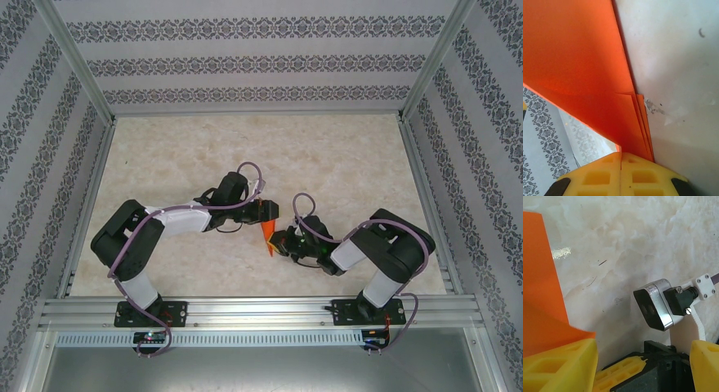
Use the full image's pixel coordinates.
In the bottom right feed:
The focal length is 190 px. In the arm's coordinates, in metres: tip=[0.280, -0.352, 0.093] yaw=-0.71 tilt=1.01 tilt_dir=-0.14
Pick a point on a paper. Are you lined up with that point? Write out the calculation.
Paper: pixel (528, 284)
Going straight down, the gripper lands at: (564, 327)
Error right in the image ~ -0.026 m
Error up in the image ~ 0.032 m
Image right, in the arm's axes = (cos(yaw), sin(yaw)) = (cos(-0.71), sin(-0.71)) = (0.758, -0.652)
Image up, in the arm's axes = (-sin(yaw), cos(yaw)) = (0.652, 0.758)
Move = error right * image right + error up * image up = -0.026 * (0.758, -0.652) + 0.032 * (0.652, 0.758) = (0.001, 0.041) m
Goal = tip + move = (0.280, -0.352) + (0.001, 0.041) = (0.281, -0.311) m
Distance to move = sqrt(0.001**2 + 0.041**2) = 0.041 m
Lined up (within 0.02 m)? 0.041 >= 0.02, so no
